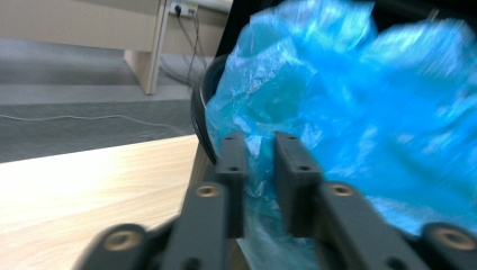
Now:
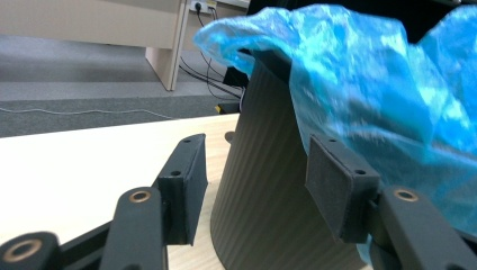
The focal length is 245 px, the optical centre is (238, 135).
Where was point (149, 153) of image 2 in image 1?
[105, 184]
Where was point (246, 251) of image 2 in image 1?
out of view
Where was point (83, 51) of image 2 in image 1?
[56, 51]
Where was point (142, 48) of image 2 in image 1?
[120, 50]
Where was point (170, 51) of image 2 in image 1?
[149, 53]
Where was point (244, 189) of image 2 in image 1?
hidden
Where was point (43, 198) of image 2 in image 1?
out of view
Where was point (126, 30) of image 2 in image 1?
[101, 32]
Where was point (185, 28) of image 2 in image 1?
[164, 31]
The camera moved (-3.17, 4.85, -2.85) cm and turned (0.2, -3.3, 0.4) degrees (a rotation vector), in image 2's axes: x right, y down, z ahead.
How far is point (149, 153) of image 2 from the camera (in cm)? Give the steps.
Match in image 1: (105, 184)
Lens distortion: small
Without the rotation = (105, 184) rotated by (-0.2, 3.3, -0.4) degrees = (123, 184)
Disparity in y = 184 - 153 = 31 px
Pixels from centre = 184 - 135 = 49 px
Depth = (focal length × move down - pixels from centre × move ahead) / disparity = (245 × 4.85 - 49 × (-2.85)) / 31 = (1188.25 - (-139.65)) / 31 = 1327.9 / 31 = 42.8 cm
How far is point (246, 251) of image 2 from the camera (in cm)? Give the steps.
Match in image 1: out of view, so can't triangulate
Estimated depth ≈ 26.2 cm
